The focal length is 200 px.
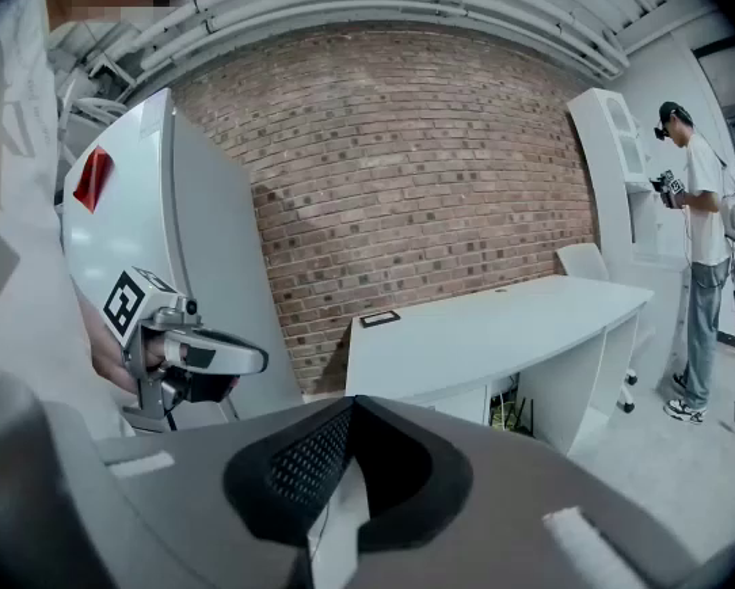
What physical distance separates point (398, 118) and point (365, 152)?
25.4 cm

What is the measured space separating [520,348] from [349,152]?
986 millimetres

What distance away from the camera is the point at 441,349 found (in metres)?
0.52

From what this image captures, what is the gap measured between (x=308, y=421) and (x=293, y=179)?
3.293 feet

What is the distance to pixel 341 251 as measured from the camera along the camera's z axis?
905mm

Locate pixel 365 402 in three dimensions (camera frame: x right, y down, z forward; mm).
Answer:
(-1, 55, 97)

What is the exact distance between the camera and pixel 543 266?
98.4 centimetres

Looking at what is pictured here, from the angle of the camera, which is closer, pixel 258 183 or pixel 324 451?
pixel 324 451

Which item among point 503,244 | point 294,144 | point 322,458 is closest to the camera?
point 322,458

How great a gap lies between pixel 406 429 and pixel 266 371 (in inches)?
28.96

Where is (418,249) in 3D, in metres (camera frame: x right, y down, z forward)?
(0.236, -0.211, 0.925)

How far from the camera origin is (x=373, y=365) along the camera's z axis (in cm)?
49.9

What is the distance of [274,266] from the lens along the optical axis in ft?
2.93

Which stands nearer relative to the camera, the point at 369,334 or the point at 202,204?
the point at 202,204

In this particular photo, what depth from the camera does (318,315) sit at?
0.95m

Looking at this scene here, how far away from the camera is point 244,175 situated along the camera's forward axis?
706 mm

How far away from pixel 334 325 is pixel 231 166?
798 mm

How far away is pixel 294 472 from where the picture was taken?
0.190ft

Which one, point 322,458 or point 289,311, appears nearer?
point 322,458

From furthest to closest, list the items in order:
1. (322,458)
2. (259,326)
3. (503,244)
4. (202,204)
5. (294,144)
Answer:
1. (503,244)
2. (294,144)
3. (259,326)
4. (202,204)
5. (322,458)

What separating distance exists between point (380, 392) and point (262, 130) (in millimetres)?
1200

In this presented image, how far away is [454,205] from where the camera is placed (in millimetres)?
902

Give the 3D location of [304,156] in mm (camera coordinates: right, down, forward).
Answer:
(-286, -638, 819)
